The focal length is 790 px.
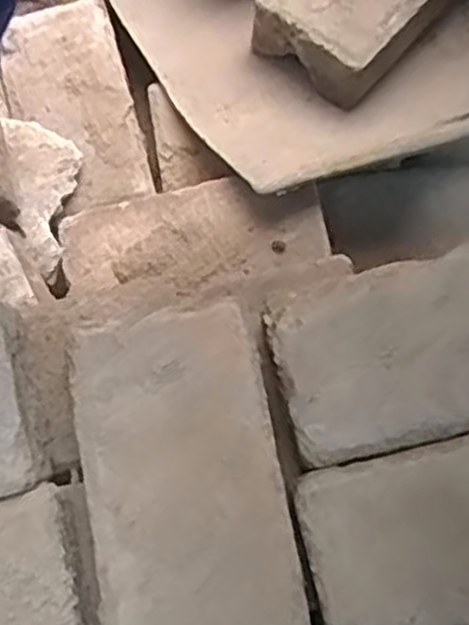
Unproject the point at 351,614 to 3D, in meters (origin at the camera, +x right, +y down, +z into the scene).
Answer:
(0.061, 0.158, 0.431)

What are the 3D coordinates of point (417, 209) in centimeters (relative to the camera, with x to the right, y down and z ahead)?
(15.3, -8.7, 66.2)

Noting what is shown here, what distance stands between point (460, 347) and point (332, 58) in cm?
27.6

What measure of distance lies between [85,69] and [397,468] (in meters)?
0.440

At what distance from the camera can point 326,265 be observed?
53.4cm

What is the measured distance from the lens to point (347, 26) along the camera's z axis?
24.30 inches

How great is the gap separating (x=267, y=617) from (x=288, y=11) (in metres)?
0.443

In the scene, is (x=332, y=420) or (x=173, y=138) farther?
(x=173, y=138)

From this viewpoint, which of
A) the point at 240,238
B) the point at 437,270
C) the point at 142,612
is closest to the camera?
the point at 142,612

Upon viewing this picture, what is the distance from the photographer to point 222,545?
42.1 centimetres

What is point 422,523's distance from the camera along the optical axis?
1.439 feet

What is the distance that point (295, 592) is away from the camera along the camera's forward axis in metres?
0.421

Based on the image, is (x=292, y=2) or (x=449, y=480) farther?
(x=292, y=2)

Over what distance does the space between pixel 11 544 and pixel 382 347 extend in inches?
8.86

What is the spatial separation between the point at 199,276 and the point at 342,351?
0.181 meters

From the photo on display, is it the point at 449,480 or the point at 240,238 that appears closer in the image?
the point at 449,480

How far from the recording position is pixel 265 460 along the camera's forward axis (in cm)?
43.3

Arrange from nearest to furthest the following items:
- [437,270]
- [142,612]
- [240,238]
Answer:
[142,612], [437,270], [240,238]

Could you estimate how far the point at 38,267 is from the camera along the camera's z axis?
621 millimetres

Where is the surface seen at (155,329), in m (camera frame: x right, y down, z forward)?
(-0.044, 0.009, 0.439)

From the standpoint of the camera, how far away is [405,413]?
1.473ft

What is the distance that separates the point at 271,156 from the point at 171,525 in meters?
0.304

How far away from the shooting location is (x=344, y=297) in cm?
46.8
